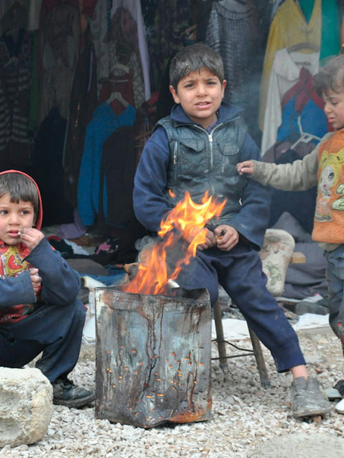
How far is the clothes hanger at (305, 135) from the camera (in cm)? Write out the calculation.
Opposite edges: (301, 115), (301, 148)
Actual span ≈ 30.3 cm
Span in pixels = 148 - 115 = 33 px
Focal length ≈ 640 px
Depth = focal length × actual span / span in pixels = 640 × 30.3 / 33 = 587.6 cm
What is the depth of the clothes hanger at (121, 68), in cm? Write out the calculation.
Opposite edges: (111, 67), (129, 69)
Actual span ≈ 18.4 cm
Span in pixels = √((129 - 111)² + (69 - 67)²) = 18 px
Depth = focal length × actual span / span in pixels = 640 × 18.4 / 18 = 654.2 cm
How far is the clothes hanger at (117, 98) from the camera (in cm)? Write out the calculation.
Opposite edges: (106, 100), (129, 105)
Actual span ≈ 23.9 cm
Span in pixels = √((129 - 106)² + (105 - 100)²) = 24 px
Depth = focal length × actual span / span in pixels = 640 × 23.9 / 24 = 637.3 cm
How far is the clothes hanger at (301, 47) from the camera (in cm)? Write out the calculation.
Opposite edges: (287, 47), (320, 48)
Actual span ≈ 28.9 cm
Span in pixels = √((320 - 287)² + (48 - 47)²) = 33 px
Depth = focal length × actual span / span in pixels = 640 × 28.9 / 33 = 560.5 cm
